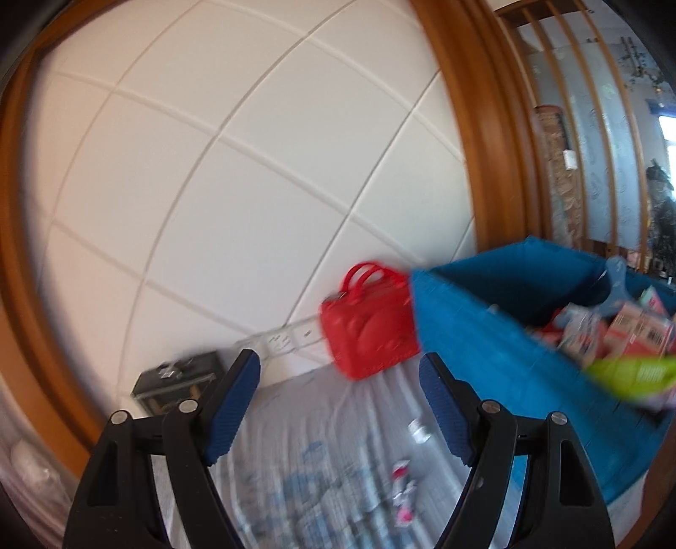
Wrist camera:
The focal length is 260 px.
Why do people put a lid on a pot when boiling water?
A lid keeps heat and steam in, so the water boils faster.
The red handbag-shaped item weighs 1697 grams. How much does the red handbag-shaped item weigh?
The red handbag-shaped item weighs 1697 grams.
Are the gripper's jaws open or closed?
They are open.
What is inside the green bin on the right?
The bin on the right is blue, not green, and it holds a jumble of colourful packages and other items.
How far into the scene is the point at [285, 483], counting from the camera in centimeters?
40.5 cm
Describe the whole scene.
A two-fingered black gripper reaches over a grey, wrinkled surface in front of a white padded panel with a brown wooden frame. A red handbag-shaped item stands near the panel, with a dark box to its left and an open container full of assorted items to its right. A small pink and white item and a small white one lie on the surface.
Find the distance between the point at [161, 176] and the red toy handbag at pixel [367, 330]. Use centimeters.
64.6 cm
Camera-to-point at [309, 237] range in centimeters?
67.0 cm
